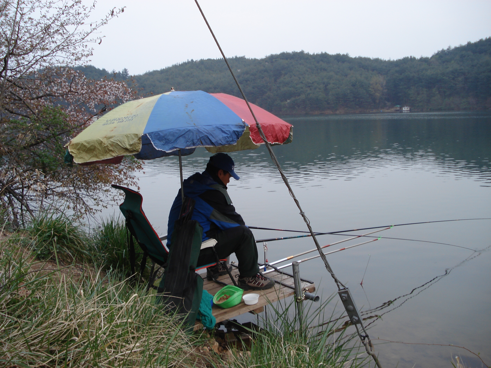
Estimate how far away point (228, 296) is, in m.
3.635
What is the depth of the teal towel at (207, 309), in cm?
333.8
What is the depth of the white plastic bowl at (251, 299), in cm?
360.5
